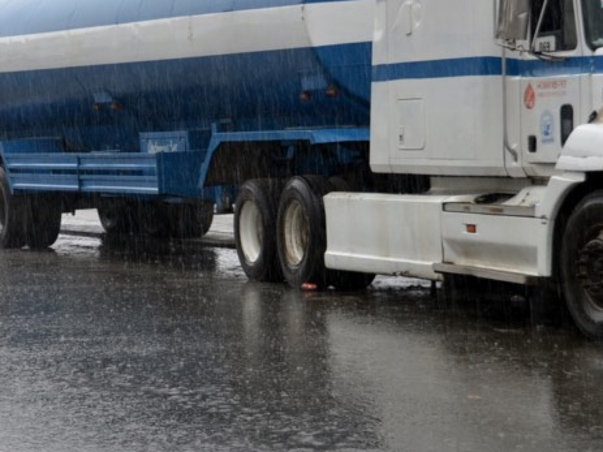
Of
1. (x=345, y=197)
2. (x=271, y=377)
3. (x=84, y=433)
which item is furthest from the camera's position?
(x=345, y=197)

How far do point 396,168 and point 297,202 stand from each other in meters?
1.64

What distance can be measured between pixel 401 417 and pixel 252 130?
820cm

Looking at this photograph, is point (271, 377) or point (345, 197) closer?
point (271, 377)

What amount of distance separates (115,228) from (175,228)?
1694 mm

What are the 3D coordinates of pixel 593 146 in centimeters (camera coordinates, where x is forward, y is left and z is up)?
(1233, -185, 51)

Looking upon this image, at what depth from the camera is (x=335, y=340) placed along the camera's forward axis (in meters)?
12.8

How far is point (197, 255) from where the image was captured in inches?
828

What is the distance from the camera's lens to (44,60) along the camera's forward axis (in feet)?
70.0

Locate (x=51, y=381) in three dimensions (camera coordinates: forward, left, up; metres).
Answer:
(11.10, 1.45, -0.90)

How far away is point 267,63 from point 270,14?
441 millimetres

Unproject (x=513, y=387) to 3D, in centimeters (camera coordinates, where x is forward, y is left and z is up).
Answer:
(1064, -116, -88)

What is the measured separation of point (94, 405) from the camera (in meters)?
10.1

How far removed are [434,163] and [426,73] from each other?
0.68m

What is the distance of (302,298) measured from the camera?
1560cm

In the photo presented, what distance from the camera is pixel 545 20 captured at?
1314 cm

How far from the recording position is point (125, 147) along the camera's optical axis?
67.8ft

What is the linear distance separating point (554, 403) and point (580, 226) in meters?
2.73

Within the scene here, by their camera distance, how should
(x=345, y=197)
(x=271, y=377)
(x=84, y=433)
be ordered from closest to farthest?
(x=84, y=433)
(x=271, y=377)
(x=345, y=197)

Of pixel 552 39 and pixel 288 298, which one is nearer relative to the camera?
pixel 552 39

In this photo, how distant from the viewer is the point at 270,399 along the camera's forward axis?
406 inches

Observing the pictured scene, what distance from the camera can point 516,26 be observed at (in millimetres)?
13214

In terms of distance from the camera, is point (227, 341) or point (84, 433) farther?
point (227, 341)
